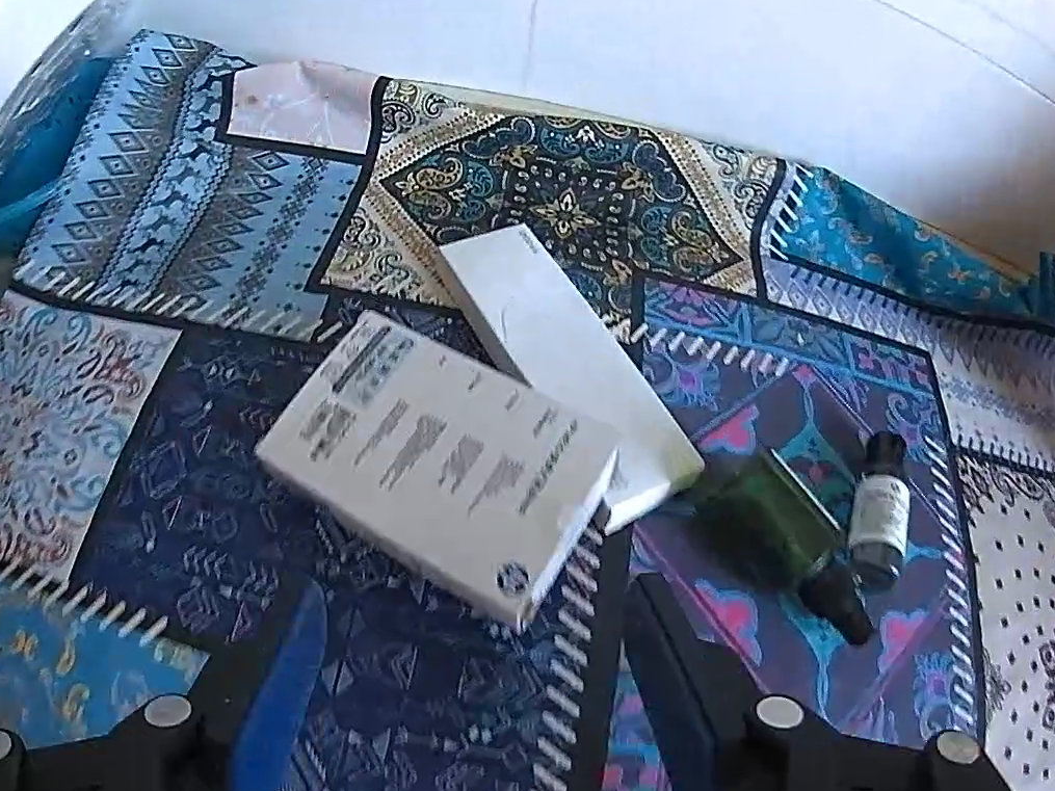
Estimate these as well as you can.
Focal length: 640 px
- width of the white box near (465,472) in scene: 7.4 cm.
- the white box near (465,472) depth: 21.0 cm.
